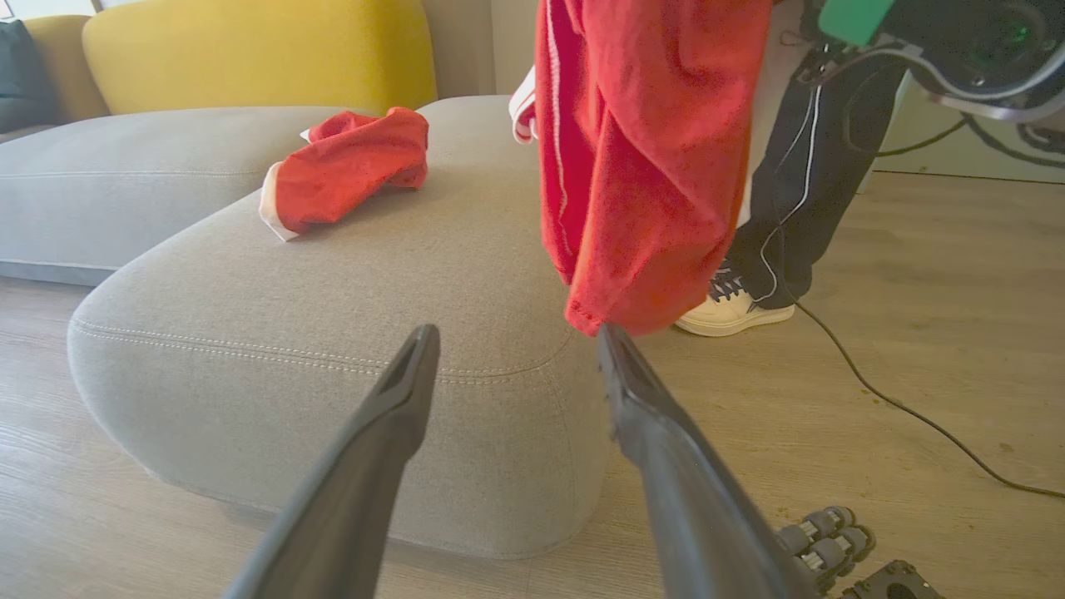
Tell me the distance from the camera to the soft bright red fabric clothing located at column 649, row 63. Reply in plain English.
Looking through the camera, the soft bright red fabric clothing located at column 649, row 63 is about 135 millimeters away.
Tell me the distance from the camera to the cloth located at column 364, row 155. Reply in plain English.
Looking through the camera, the cloth located at column 364, row 155 is about 444 millimeters away.
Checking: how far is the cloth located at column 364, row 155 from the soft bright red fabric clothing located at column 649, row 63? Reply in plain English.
The real-world distance between the cloth located at column 364, row 155 and the soft bright red fabric clothing located at column 649, row 63 is approximately 386 millimeters.
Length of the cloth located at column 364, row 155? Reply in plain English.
The real-world length of the cloth located at column 364, row 155 comes to approximately 187 millimeters.
